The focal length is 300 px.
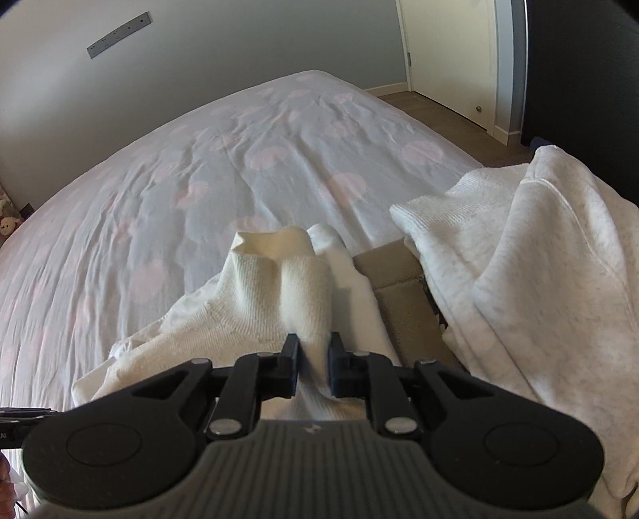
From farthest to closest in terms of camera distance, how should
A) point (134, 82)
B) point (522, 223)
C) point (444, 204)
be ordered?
1. point (134, 82)
2. point (444, 204)
3. point (522, 223)

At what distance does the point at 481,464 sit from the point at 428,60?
6.766 feet

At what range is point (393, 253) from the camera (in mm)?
245

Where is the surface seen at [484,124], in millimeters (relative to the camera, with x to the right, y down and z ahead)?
(912, -799, 1313)

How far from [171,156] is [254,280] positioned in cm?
63.6

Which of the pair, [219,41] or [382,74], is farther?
[382,74]

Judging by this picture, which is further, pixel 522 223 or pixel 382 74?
pixel 382 74

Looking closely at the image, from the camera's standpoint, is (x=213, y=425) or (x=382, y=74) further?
(x=382, y=74)

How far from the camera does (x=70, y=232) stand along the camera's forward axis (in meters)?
0.539

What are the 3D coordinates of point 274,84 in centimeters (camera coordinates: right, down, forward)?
(-15.2, -63.1, 87.1)

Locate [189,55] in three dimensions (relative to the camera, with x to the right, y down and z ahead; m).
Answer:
(-0.746, -1.236, 1.268)

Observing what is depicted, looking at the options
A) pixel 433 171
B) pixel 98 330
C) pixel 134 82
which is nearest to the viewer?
pixel 98 330

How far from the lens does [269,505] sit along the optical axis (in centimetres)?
3.8

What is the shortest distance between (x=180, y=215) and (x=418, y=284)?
39.5cm

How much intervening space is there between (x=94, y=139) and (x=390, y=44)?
6.691ft

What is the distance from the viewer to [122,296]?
355 mm

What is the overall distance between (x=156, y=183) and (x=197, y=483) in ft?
2.109

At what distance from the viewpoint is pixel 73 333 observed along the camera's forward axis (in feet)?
1.076

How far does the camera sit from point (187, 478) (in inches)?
1.59

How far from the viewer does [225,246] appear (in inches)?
14.79

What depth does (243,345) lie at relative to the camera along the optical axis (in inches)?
5.81

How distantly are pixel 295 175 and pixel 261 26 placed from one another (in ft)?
5.058

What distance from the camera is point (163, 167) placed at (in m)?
0.594
